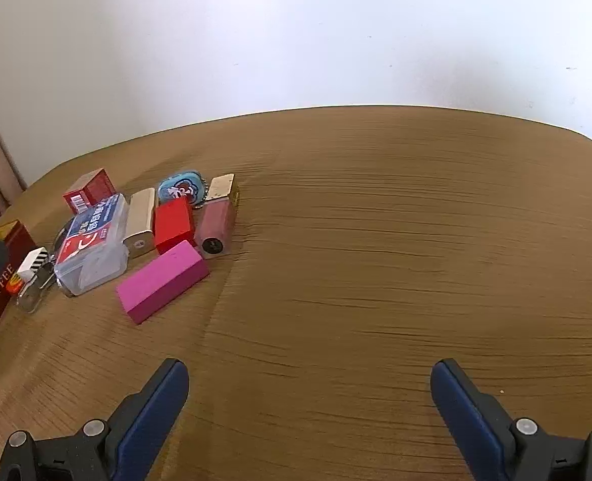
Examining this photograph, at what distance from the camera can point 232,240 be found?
267mm

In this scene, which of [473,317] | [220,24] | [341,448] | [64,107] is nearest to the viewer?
[341,448]

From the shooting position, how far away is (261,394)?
0.164 meters

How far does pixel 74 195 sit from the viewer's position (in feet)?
1.010

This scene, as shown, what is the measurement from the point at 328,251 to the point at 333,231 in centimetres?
2.3

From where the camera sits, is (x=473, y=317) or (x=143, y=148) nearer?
(x=473, y=317)

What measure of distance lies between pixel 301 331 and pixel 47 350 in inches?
9.55

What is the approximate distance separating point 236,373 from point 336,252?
0.381ft

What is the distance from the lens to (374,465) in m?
0.119

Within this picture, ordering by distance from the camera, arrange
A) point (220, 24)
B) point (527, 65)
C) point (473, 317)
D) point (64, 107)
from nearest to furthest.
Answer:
point (473, 317)
point (527, 65)
point (220, 24)
point (64, 107)

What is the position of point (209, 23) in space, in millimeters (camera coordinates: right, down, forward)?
(-148, -375, 422)

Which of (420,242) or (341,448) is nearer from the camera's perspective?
(341,448)

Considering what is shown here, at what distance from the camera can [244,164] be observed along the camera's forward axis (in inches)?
14.82

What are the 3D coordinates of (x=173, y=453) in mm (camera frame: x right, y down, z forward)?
(-73, 121, 138)

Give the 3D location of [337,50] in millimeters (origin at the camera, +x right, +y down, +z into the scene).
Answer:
(62, -301, 419)

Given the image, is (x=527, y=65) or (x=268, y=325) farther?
(x=527, y=65)

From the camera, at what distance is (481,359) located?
14.9 cm

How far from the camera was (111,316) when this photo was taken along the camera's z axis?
22.5 centimetres

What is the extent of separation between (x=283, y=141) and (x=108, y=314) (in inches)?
11.92

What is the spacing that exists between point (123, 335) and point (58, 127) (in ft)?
2.459

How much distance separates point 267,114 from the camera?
50.8 centimetres

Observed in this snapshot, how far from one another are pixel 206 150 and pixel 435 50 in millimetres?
384

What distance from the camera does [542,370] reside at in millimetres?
129
